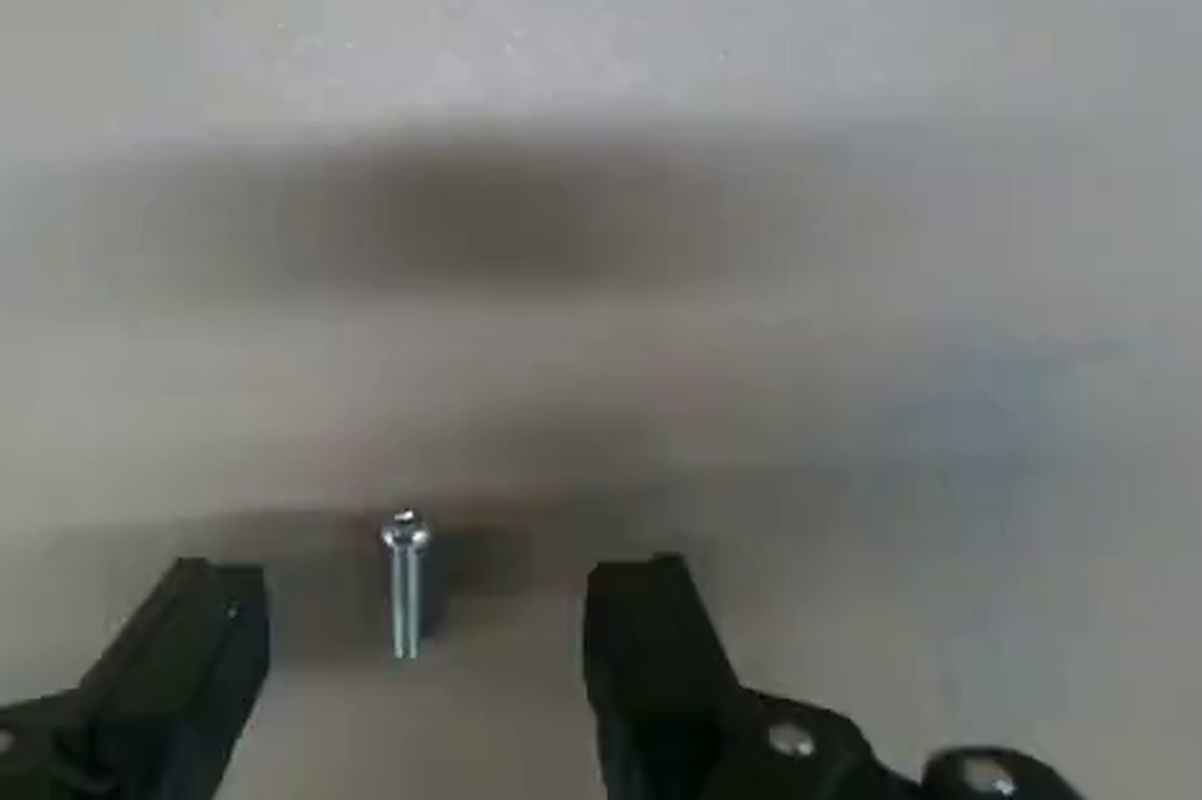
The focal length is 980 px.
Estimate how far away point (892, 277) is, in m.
0.17
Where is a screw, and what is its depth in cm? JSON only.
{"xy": [403, 532], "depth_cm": 17.7}
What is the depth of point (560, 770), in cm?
18.5
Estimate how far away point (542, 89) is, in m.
0.17
